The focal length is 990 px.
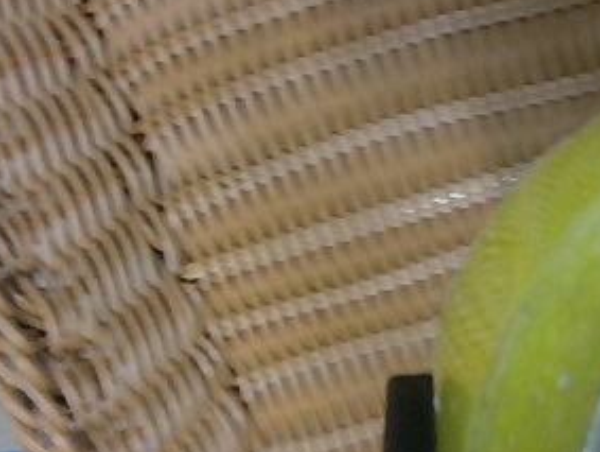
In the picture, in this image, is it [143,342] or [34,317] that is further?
[143,342]

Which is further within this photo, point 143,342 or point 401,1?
point 143,342

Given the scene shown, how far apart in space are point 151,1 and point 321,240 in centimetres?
8.8

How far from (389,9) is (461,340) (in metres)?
0.176

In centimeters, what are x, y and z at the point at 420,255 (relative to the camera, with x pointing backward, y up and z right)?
(-30.4, -0.9, 3.7)

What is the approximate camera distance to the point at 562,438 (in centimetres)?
11.1

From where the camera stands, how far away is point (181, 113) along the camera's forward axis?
0.307 m

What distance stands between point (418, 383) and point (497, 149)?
0.505 ft

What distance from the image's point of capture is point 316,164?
303 millimetres

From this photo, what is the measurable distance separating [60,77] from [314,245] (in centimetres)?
8.9

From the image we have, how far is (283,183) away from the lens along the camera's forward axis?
1.007 ft

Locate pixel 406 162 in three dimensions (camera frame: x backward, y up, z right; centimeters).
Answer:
(-29.7, 1.9, 3.2)

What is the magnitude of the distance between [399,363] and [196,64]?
111 mm

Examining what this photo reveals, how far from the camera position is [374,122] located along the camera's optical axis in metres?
0.296

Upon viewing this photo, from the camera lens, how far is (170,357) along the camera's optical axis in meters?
0.312

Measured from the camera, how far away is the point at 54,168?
29.4cm

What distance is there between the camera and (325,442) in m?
0.326

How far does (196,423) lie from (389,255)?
0.079 metres

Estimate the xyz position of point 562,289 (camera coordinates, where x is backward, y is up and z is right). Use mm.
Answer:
(-109, -7, 29)

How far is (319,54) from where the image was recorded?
0.294 m

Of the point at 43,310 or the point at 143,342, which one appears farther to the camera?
the point at 143,342
